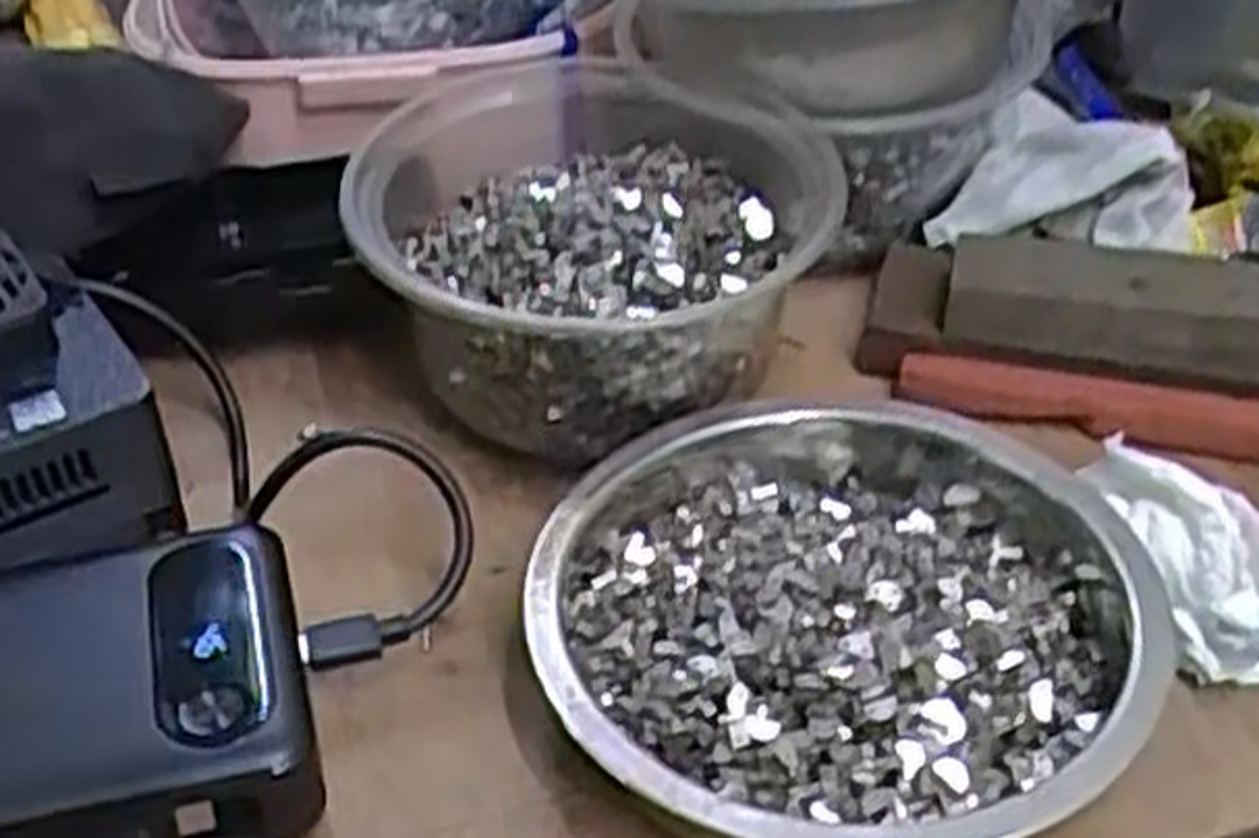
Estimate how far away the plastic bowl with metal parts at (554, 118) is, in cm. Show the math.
Edge pixels: (338, 209), (846, 209)
Physical span ~ 12.6 cm
Apparent span = 846 - 338 = 508 px
Focal length ~ 1560 px
Depth = focal length * physical span / apparent span = 1560 * 12.6 / 508 = 38.7 cm
